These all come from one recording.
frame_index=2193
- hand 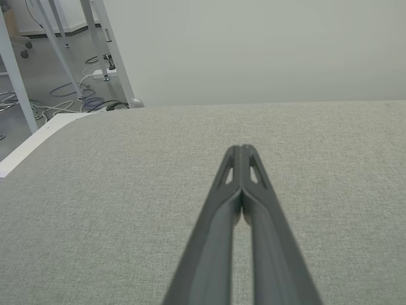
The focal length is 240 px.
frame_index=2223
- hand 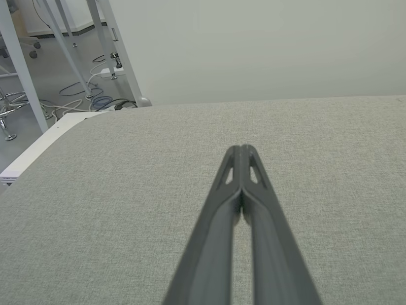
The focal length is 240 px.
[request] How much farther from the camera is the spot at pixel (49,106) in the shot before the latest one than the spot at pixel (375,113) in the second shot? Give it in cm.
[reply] 111.7cm.
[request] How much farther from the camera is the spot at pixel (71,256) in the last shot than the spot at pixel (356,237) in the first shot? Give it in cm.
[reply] 4.8cm.
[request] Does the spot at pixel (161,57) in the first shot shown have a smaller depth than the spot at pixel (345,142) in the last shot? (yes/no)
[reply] No.
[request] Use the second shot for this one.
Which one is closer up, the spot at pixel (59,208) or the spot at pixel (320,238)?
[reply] The spot at pixel (320,238).
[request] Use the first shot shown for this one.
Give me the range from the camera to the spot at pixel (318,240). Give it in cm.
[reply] 22.4cm.
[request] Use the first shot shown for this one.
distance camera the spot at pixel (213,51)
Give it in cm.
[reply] 63.4cm.
